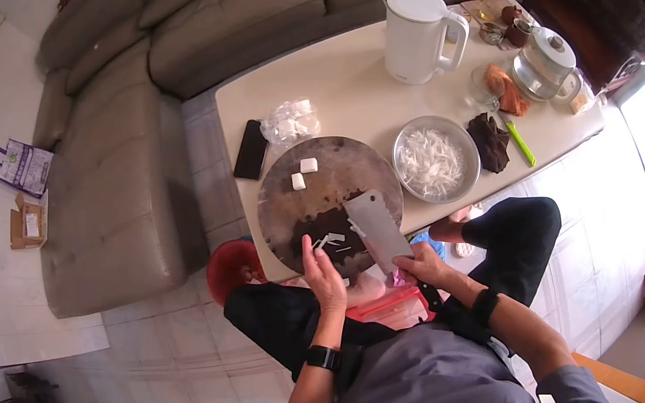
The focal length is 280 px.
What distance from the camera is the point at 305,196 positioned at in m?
0.596

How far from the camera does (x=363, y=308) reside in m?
0.916

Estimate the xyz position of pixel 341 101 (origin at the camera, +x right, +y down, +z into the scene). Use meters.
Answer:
(0.051, -0.263, 0.684)

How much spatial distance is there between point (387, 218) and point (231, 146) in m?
0.444

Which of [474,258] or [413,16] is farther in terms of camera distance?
[474,258]

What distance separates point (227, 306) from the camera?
60.1 centimetres

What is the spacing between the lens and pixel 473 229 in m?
0.634

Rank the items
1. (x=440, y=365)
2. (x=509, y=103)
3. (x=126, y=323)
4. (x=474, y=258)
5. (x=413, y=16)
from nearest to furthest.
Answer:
(x=440, y=365), (x=413, y=16), (x=509, y=103), (x=474, y=258), (x=126, y=323)

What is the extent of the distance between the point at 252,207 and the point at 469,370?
54.5 centimetres

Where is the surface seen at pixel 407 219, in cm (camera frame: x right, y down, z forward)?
(17.8, 3.7, 55.5)

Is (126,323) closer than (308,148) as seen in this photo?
No

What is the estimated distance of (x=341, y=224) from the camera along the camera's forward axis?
0.570 metres

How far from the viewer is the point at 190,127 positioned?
50.60 inches

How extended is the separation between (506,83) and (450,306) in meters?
0.577

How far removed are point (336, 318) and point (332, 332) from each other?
27mm

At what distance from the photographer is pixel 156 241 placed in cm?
76.6

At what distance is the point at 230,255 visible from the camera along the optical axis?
926 mm

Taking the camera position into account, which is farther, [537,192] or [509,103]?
[537,192]

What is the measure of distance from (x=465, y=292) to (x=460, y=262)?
0.673 metres

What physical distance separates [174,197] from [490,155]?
109.1cm

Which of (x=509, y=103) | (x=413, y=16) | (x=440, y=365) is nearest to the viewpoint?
(x=440, y=365)

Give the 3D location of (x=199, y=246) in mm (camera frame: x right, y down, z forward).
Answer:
(-495, 182, 1022)

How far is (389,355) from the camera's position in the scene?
0.346 metres
